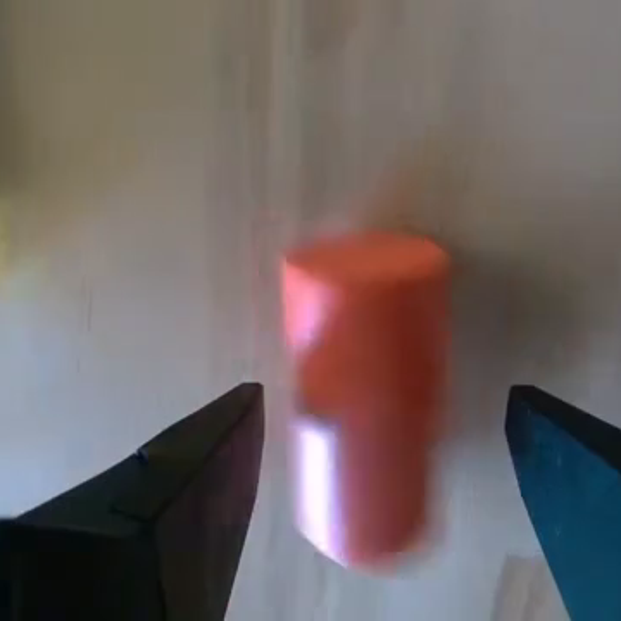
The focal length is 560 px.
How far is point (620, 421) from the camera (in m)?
0.118
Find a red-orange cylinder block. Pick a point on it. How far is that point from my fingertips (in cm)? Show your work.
Where the fingertips would meet: pixel (397, 413), depth ≈ 11.0 cm
Red-orange cylinder block: pixel (366, 278), depth ≈ 9.1 cm
Forward = object depth − fingertip depth = 9.1 − 11.0 = -1.9 cm
Right of the fingertips ≈ -0.7 cm
Down from the fingertips ≈ -2.5 cm
Straight-line distance = √(forward² + right² + down²) = √((-1.9)² + (-0.7)² + (-2.5)²) = 3.2 cm
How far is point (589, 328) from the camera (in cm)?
11.2
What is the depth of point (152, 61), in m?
0.105
